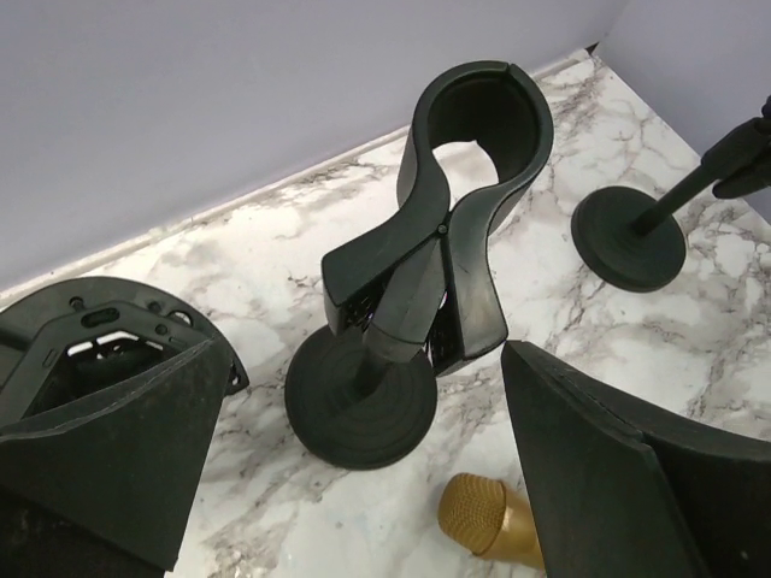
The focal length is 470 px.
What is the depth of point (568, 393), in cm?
10.0
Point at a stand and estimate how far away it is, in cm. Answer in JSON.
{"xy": [411, 300], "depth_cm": 12.8}
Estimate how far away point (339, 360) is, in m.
0.33
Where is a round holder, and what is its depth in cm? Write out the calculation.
Position in the image: (639, 264)
Opposite edges: (586, 197), (670, 280)
Size in the image = sqrt((670 - 586)^2 + (280 - 197)^2) = 118 px
Real size ≈ 10.7 cm
Depth = focal length * real size / size in the image = 470 * 10.7 / 118 = 42.6 cm
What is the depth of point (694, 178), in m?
0.36
